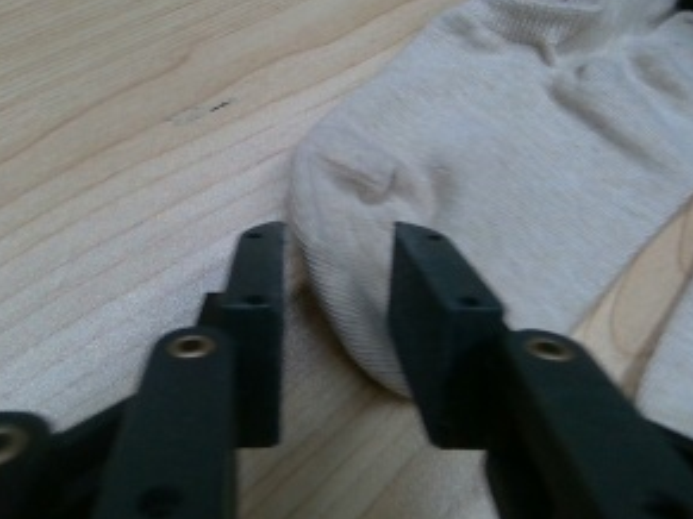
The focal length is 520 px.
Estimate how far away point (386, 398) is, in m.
0.106
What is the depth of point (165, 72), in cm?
14.6
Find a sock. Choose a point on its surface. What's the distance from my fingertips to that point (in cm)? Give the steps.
Where the fingertips would meet: at (332, 272), depth ≈ 11.4 cm
Sock: at (525, 139), depth ≈ 12.6 cm
Forward = object depth - fingertip depth = 12.6 - 11.4 = 1.2 cm
Right of the fingertips ≈ 4.8 cm
Down from the fingertips ≈ -3.2 cm
Distance = sqrt(forward^2 + right^2 + down^2) = sqrt(1.2^2 + 4.8^2 + (-3.2)^2) = 5.9 cm
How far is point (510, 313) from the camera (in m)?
0.097
